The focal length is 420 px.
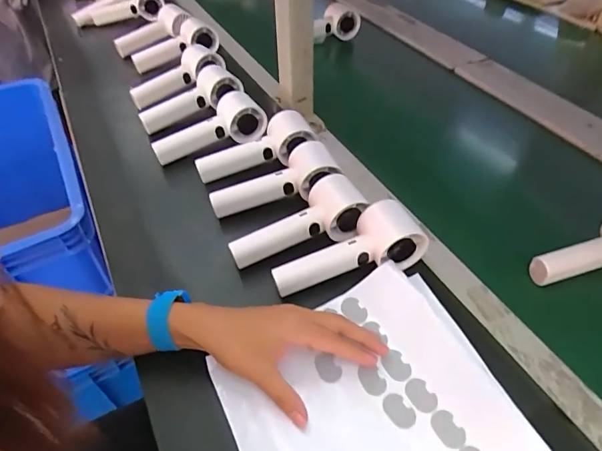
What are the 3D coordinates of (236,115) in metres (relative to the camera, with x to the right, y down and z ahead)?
(-0.090, -0.154, 0.591)

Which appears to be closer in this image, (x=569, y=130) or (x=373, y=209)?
(x=373, y=209)

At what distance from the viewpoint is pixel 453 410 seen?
0.345 metres

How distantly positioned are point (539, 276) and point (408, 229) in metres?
0.155

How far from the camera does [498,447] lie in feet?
1.057

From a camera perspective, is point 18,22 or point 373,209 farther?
point 18,22

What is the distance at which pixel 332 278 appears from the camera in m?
0.437

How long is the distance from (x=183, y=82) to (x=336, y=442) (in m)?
0.609

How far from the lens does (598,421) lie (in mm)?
345

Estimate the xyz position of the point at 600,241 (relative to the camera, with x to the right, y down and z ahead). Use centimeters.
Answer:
(31.4, 1.7, 44.3)

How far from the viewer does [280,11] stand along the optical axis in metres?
0.542

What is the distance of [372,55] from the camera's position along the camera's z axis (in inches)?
35.68

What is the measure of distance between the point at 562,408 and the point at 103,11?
3.834ft

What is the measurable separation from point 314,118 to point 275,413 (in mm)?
444

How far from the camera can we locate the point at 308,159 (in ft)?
1.712

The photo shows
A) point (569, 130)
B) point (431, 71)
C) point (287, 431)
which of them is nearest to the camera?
point (287, 431)

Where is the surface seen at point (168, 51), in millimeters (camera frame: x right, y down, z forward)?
(-255, -336, 815)

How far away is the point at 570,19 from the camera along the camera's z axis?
3.260ft

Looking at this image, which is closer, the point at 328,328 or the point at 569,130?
the point at 328,328

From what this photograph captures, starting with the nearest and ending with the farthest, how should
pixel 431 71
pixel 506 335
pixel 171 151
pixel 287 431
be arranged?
pixel 287 431, pixel 506 335, pixel 171 151, pixel 431 71

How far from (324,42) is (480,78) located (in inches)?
13.28

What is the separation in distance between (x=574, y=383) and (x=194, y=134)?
0.527 meters

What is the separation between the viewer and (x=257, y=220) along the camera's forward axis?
523 mm
